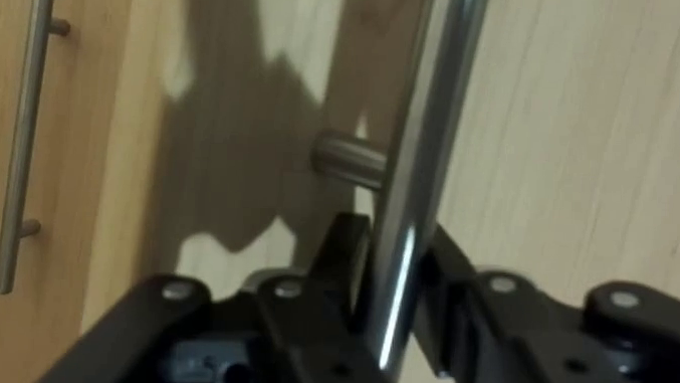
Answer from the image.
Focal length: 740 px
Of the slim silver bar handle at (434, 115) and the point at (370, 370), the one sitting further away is the slim silver bar handle at (434, 115).
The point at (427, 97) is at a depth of 0.137 metres.
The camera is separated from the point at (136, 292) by 0.120 metres.
